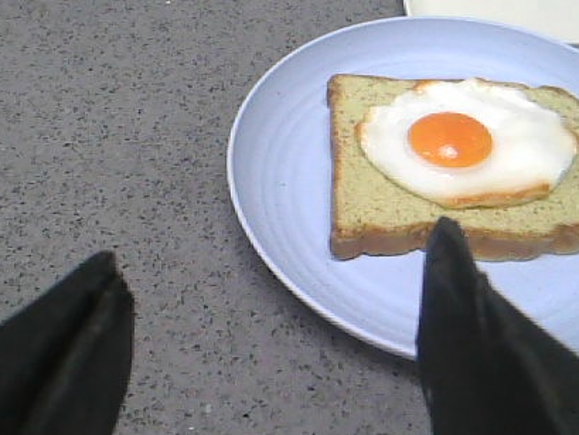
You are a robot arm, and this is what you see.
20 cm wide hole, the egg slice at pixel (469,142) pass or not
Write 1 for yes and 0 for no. 1
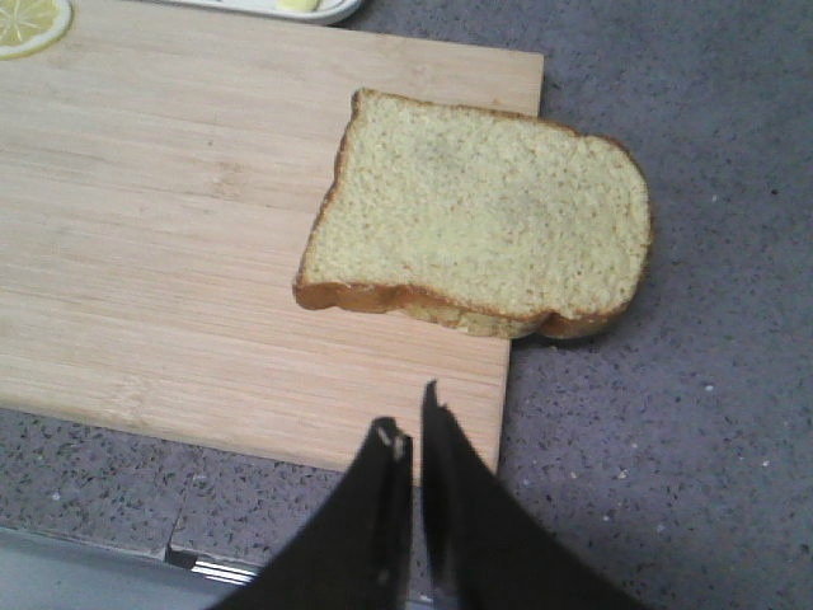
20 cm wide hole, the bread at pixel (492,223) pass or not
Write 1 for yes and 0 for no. 1
